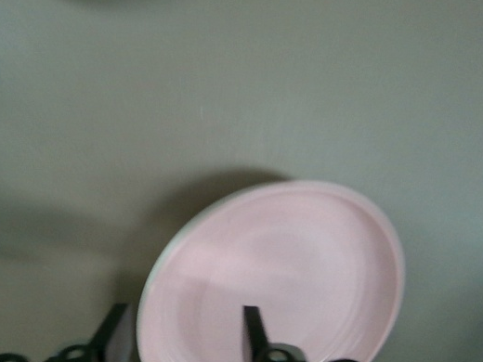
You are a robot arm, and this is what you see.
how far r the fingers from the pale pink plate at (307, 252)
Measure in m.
Approximately 0.127 m.
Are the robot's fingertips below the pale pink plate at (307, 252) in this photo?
Yes.
